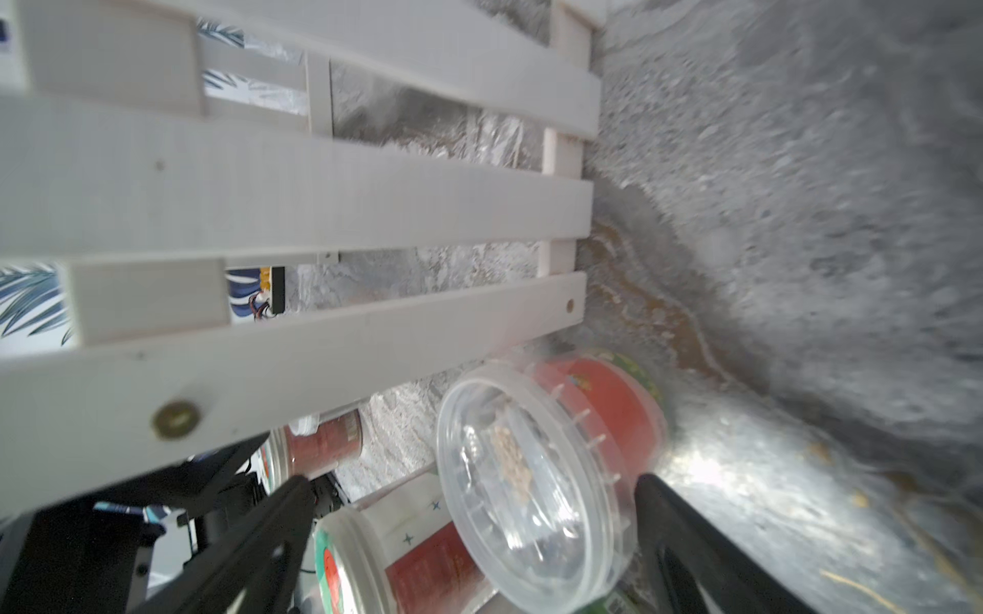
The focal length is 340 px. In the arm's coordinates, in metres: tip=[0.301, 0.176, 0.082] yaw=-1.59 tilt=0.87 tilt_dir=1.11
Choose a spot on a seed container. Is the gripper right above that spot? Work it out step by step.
Seed container: at (532, 478)
Going straight down, the gripper lands at: (516, 471)
Offset right in the image ~ 0.006 m
Offset up in the image ~ 0.000 m
Image right, in the arm's axes = (cos(yaw), sin(yaw)) = (cos(-1.59), sin(-1.59)) = (-0.019, -1.000)
Image up, in the arm's axes = (-sin(yaw), cos(yaw)) = (1.000, -0.019)
Move = offset right * image right + offset up * image up = 0.006 * (-0.019, -1.000) + 0.000 * (1.000, -0.019) = (0.000, -0.006) m
Target = tip + move = (0.301, 0.176) + (0.000, -0.006) = (0.301, 0.170) m
Length of the move = sqrt(0.000**2 + (-0.006)**2) = 0.006 m
Lined up (within 0.02 m)? 0.006 < 0.02, so yes
